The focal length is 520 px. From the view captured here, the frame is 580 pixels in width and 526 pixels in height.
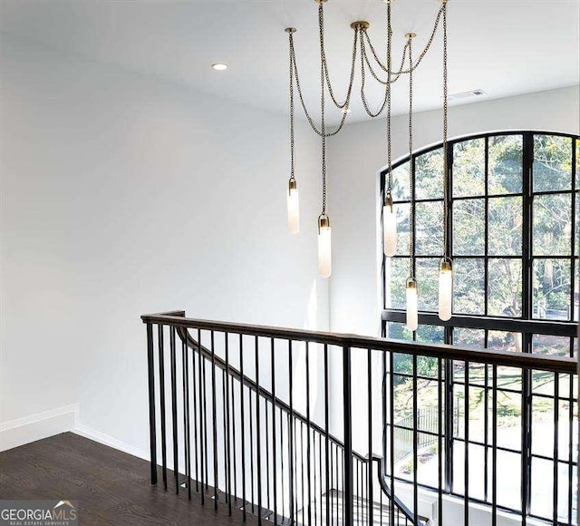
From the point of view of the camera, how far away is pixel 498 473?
5336 millimetres

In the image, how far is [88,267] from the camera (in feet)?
12.0

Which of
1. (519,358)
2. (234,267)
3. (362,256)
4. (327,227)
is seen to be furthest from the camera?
(362,256)

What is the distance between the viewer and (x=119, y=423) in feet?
12.7

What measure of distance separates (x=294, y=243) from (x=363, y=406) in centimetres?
212

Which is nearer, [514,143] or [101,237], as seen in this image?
[101,237]

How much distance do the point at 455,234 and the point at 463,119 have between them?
3.85ft

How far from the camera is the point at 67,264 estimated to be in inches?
139

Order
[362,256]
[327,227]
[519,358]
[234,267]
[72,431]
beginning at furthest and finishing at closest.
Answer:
[362,256]
[234,267]
[72,431]
[327,227]
[519,358]

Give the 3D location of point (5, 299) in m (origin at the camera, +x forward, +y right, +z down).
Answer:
(3.19, -1.75, 0.23)

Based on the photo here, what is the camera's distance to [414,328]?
3.20 m

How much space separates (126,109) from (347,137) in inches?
110

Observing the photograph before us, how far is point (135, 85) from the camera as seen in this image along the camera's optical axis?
3.98 metres

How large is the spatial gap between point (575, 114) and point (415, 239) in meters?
1.95

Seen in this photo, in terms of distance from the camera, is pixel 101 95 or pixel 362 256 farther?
pixel 362 256

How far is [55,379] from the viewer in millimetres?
3479

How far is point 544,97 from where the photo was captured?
470cm

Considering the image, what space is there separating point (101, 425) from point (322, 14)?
10.2 feet

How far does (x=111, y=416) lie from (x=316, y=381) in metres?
2.68

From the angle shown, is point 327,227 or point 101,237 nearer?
point 327,227

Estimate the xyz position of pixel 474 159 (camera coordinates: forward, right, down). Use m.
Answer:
(5.32, 1.89, -1.06)

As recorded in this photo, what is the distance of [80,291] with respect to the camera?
361cm

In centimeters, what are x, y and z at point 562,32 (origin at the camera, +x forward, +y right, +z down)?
(334, 175, -148)
